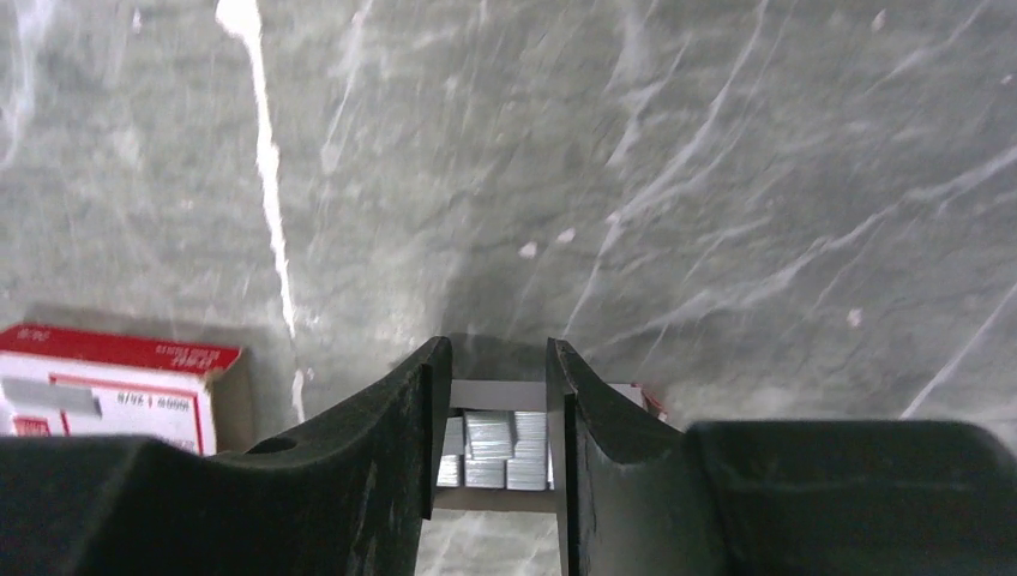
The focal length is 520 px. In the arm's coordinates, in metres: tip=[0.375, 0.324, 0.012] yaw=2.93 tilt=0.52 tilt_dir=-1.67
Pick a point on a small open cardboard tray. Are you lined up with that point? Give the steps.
Small open cardboard tray: at (498, 394)
Going straight down, the gripper lands at: (499, 345)
Error right in the picture ≈ 0.000 m
Error up in the picture ≈ -0.013 m
Picture right, in the arm's axes = (cos(yaw), sin(yaw)) = (cos(2.93), sin(2.93)) = (-0.978, 0.210)
Picture up, in the arm's axes = (-sin(yaw), cos(yaw)) = (-0.210, -0.978)
Move = error right × picture right + error up × picture up = 0.000 × (-0.978, 0.210) + (-0.013) × (-0.210, -0.978) = (0.003, 0.013) m
Goal = tip + move = (0.375, 0.324) + (0.003, 0.013) = (0.378, 0.337) m
Distance to move = √(0.003² + 0.013²) = 0.013 m
Lined up (within 0.02 m)? 0.013 < 0.02, so yes
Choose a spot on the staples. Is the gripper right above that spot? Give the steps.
Staples: at (501, 436)
Going straight down, the gripper lands at: (499, 345)
Error right in the picture ≈ 0.001 m
Error up in the picture ≈ -0.025 m
Picture right, in the arm's axes = (cos(yaw), sin(yaw)) = (cos(2.93), sin(2.93)) = (-0.978, 0.210)
Picture up, in the arm's axes = (-sin(yaw), cos(yaw)) = (-0.210, -0.978)
Move = error right × picture right + error up × picture up = 0.001 × (-0.978, 0.210) + (-0.025) × (-0.210, -0.978) = (0.004, 0.025) m
Goal = tip + move = (0.375, 0.324) + (0.004, 0.025) = (0.379, 0.349) m
Distance to move = √(0.004² + 0.025²) = 0.025 m
Lined up (within 0.02 m)? 0.025 ≥ 0.02, so no
